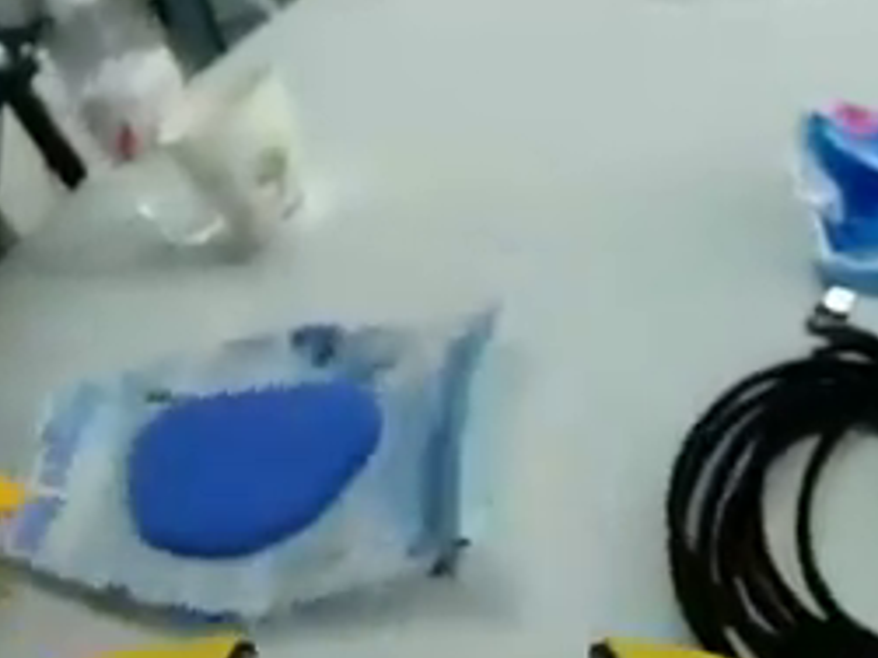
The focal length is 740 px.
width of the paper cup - 5.7 cm
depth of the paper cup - 34.1 cm
